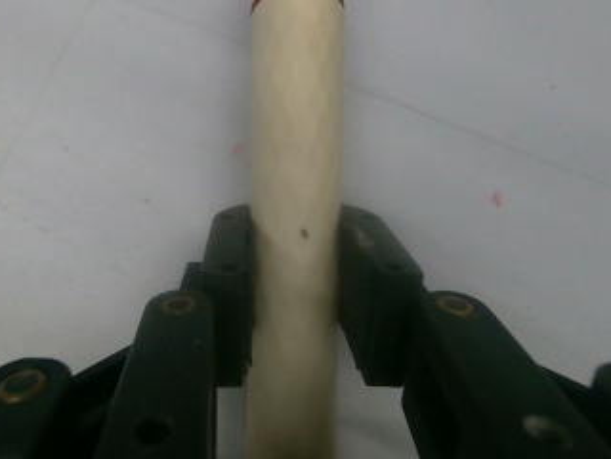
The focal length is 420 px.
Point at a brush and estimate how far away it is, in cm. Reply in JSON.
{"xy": [294, 144], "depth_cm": 8.6}
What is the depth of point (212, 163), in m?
0.122
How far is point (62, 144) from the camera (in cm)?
12.1
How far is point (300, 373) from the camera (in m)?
0.086
